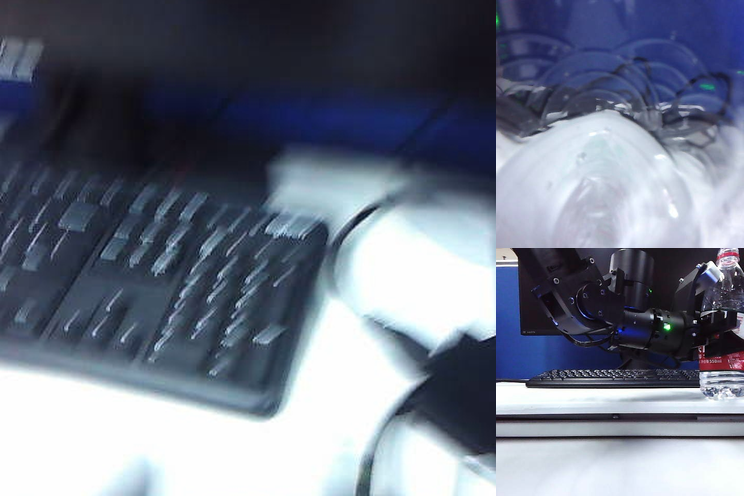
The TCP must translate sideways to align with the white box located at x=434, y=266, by 0.104 m to the right.
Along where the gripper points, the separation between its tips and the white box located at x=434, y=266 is 0.291 m.
